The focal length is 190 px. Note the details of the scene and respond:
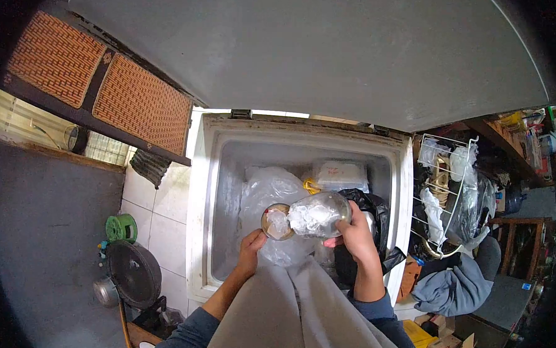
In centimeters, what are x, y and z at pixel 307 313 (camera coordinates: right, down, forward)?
(5.3, 24.7, 27.3)

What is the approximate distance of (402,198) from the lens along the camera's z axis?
0.398 meters

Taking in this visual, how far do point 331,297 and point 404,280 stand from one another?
64.3 centimetres

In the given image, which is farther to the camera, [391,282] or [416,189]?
[416,189]

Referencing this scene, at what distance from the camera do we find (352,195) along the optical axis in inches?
16.95

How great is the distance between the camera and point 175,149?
104.7 centimetres

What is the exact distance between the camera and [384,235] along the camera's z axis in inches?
15.55

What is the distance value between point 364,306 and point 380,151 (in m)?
0.357

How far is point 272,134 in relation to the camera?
427 millimetres

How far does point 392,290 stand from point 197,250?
0.501m

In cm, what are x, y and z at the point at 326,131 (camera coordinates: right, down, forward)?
(11.2, -9.9, 42.5)

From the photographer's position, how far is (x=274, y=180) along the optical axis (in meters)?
0.571

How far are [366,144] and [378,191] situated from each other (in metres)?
0.155

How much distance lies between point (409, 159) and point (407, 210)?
13.2 cm

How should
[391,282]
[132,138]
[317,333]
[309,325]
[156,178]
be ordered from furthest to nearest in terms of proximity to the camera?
1. [156,178]
2. [132,138]
3. [391,282]
4. [309,325]
5. [317,333]

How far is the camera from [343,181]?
20.45 inches

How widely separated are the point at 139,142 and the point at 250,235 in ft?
2.285

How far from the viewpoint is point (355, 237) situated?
0.285 m

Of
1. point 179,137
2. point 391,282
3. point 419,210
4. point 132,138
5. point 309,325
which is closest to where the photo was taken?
point 309,325

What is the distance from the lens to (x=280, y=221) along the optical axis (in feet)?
1.208

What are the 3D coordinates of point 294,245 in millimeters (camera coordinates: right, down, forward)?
(48, 207, 531)

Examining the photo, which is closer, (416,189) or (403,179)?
(403,179)
